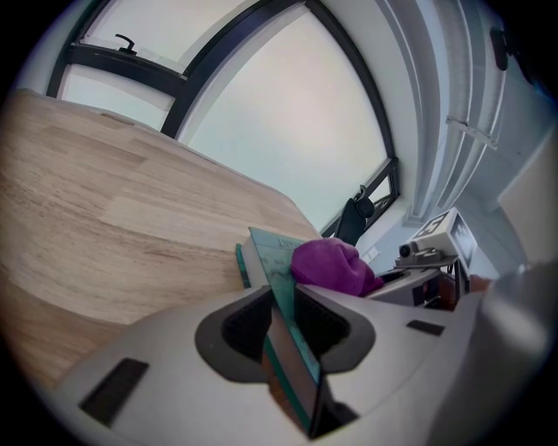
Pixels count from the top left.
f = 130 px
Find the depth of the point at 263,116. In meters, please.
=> 0.612 meters
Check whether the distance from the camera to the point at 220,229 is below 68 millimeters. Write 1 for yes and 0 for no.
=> 0
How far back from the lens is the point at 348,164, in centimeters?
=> 104.1 centimeters
